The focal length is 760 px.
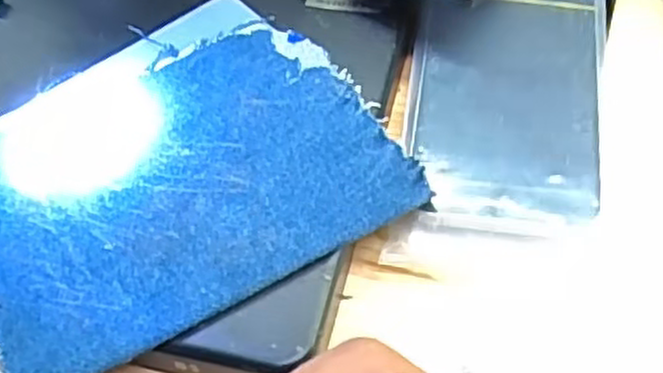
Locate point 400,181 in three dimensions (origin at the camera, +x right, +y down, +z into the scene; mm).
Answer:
(27, -2, 296)

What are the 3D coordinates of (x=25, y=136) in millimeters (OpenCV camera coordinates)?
(-126, -21, 317)

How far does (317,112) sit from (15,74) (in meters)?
0.163

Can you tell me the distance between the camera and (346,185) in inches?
11.72

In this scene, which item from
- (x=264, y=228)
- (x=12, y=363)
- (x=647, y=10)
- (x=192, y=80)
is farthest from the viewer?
(x=647, y=10)

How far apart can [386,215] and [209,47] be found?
0.383 ft

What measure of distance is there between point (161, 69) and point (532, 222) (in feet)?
0.561

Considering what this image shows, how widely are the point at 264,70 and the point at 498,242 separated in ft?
0.407

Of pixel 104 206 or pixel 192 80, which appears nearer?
pixel 104 206

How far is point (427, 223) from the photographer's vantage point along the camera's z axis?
0.297 meters

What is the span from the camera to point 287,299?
0.902ft

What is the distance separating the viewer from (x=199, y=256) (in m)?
0.282

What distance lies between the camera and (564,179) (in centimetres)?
30.2

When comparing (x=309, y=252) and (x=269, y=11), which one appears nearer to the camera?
(x=309, y=252)

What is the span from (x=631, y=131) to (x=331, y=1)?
0.487 ft

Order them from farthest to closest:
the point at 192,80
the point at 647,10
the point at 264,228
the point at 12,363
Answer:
the point at 647,10, the point at 192,80, the point at 264,228, the point at 12,363

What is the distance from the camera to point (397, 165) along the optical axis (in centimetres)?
30.0

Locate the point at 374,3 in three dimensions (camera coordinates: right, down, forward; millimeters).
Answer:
(21, -86, 358)

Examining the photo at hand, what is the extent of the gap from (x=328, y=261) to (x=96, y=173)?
100 mm

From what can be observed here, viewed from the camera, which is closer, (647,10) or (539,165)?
(539,165)

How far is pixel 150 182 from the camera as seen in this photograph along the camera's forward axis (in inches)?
11.88

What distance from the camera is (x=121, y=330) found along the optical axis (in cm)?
26.6

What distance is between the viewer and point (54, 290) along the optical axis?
0.909ft
